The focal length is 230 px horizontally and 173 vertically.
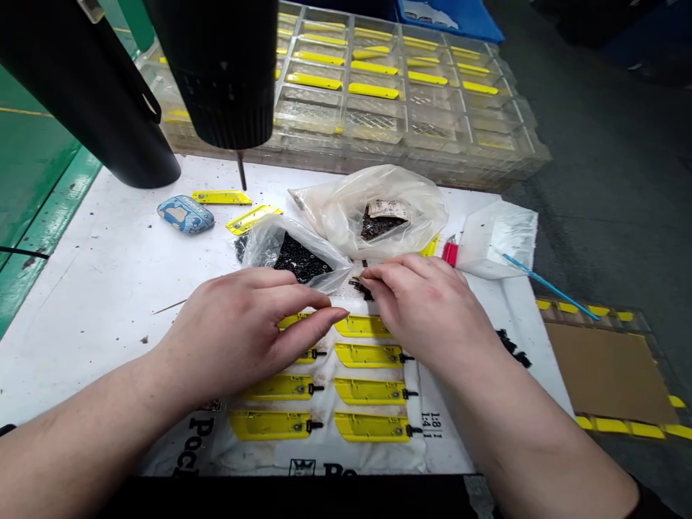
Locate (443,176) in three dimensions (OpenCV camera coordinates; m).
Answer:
(0.146, -0.172, 0.406)

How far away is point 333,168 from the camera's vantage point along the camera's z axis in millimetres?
372

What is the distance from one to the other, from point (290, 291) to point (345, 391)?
179 mm

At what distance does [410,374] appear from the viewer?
10.72 inches

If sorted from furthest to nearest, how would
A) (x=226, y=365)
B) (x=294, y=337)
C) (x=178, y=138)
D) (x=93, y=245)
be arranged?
(x=178, y=138) → (x=93, y=245) → (x=294, y=337) → (x=226, y=365)

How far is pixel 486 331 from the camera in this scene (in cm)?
21.7

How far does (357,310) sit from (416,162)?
0.29 meters

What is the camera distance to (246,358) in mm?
123

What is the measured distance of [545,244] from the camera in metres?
1.81

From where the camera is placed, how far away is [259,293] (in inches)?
5.27

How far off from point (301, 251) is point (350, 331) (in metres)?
0.14

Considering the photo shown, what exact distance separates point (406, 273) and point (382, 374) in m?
0.15

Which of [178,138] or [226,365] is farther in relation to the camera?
[178,138]

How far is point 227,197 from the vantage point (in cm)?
27.8

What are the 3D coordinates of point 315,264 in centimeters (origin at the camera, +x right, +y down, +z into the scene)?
(-3.8, 0.8, 27.8)

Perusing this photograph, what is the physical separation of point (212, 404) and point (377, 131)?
0.47 meters

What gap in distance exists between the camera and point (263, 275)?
156 mm

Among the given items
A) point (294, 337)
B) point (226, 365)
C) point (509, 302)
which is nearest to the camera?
point (226, 365)

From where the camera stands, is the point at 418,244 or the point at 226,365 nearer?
the point at 226,365

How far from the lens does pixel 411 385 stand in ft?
0.88

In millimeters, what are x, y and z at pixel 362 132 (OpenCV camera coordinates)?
(19, -225, 321)

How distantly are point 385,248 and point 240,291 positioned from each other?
0.637ft

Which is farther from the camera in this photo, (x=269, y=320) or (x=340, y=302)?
(x=340, y=302)
